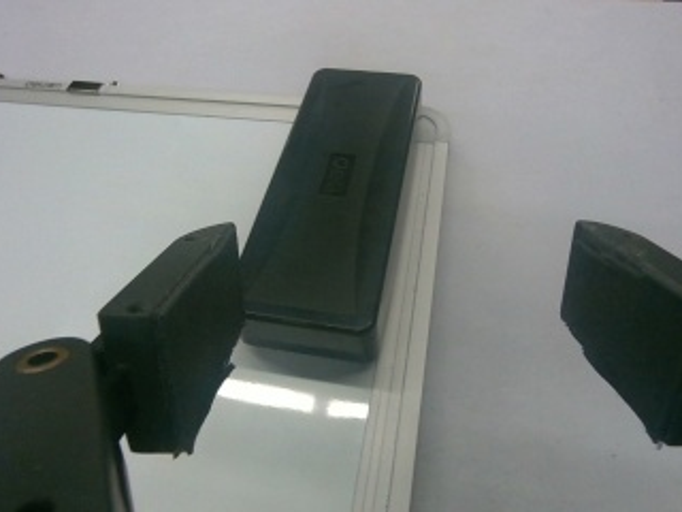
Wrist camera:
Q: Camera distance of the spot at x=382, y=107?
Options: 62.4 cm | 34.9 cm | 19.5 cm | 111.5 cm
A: 19.5 cm
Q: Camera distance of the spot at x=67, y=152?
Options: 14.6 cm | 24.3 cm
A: 24.3 cm
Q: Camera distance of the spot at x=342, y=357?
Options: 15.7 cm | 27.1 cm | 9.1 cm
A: 15.7 cm
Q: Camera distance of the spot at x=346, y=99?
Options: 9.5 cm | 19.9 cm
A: 19.9 cm
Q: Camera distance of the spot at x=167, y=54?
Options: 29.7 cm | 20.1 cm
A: 29.7 cm
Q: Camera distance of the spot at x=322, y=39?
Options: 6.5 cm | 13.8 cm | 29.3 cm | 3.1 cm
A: 29.3 cm
